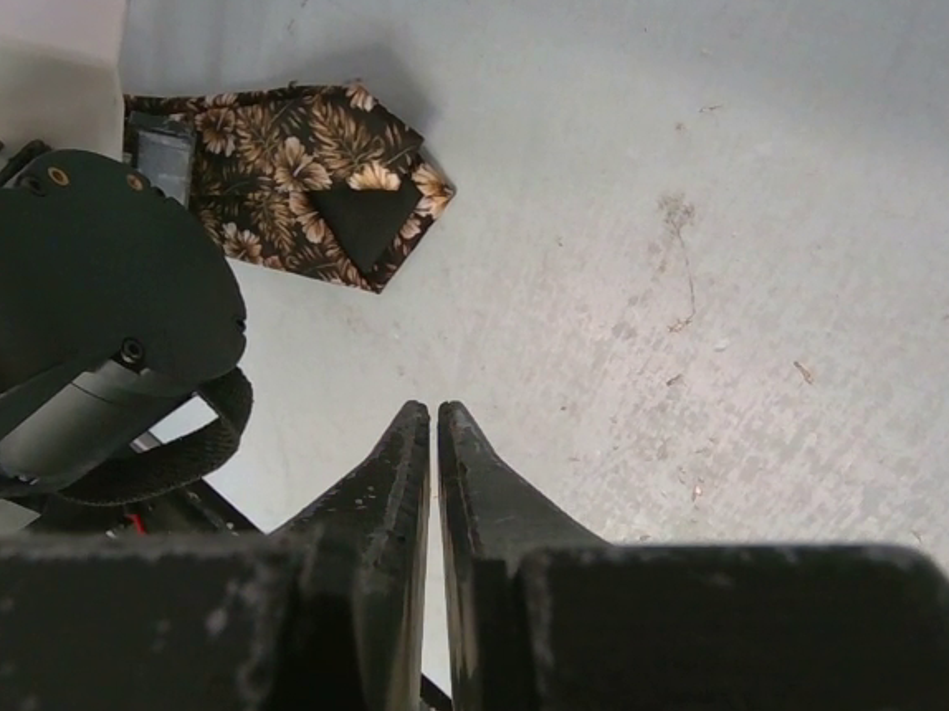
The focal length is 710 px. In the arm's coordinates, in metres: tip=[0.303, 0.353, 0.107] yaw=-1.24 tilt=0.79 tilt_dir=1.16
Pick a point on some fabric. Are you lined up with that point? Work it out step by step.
Fabric: at (303, 147)
Going straight down, the gripper lands at: (622, 292)
Offset right in the image: about -0.113 m
Offset up in the image: about 0.039 m
Image right, in the arm's axes = (cos(yaw), sin(yaw)) = (cos(-1.24), sin(-1.24)) = (0.325, -0.946)
Image up, in the arm's axes = (-sin(yaw), cos(yaw)) = (0.946, 0.325)
Move = offset right * image right + offset up * image up = -0.113 * (0.325, -0.946) + 0.039 * (0.946, 0.325) = (0.000, 0.120) m
Target = tip + move = (0.303, 0.353) + (0.000, 0.120) = (0.303, 0.473) m
Distance to move = sqrt(0.000^2 + 0.120^2) = 0.120 m
Lined up (within 0.02 m)? 0.120 >= 0.02, so no
